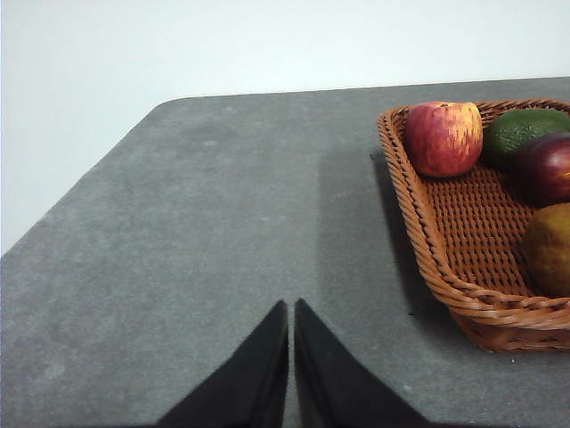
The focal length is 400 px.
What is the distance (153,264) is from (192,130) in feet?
1.009

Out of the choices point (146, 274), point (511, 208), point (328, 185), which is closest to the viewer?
point (146, 274)

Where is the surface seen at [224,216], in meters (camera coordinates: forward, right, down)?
(0.387, -0.064, 0.002)

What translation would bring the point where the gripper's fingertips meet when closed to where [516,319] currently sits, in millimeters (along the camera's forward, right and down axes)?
(66, 104, 19)

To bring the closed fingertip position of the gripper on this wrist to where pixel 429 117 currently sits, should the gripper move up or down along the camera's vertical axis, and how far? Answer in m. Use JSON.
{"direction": "up", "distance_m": 0.117}

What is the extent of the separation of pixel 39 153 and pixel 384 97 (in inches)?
25.62

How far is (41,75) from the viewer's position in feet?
2.324

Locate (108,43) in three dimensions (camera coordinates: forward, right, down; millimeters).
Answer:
(679, -306, -286)

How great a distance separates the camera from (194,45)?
673 mm

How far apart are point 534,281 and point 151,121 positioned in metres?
0.575

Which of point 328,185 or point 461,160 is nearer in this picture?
point 461,160

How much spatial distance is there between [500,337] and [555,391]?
4.1 cm

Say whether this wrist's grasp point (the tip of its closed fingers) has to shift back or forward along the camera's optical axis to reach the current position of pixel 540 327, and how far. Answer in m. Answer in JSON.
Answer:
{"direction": "forward", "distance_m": 0.064}

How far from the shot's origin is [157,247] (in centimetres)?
35.2

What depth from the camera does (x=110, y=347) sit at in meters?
0.264

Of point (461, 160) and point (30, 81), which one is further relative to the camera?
point (30, 81)

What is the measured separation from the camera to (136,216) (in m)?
0.397

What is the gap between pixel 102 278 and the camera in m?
0.322

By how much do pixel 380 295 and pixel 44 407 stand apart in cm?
21.7

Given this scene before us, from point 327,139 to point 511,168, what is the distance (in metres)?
0.228

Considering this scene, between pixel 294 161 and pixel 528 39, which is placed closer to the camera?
pixel 294 161

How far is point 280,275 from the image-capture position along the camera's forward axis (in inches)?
12.22

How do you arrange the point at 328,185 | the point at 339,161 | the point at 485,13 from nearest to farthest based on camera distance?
the point at 328,185 < the point at 339,161 < the point at 485,13

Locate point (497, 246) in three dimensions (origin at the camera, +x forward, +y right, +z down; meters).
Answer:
(0.304, 0.154, 0.024)

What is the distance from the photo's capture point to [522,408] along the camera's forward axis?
0.697 feet

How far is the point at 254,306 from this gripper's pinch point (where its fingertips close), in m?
0.169

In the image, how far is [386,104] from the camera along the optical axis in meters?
0.624
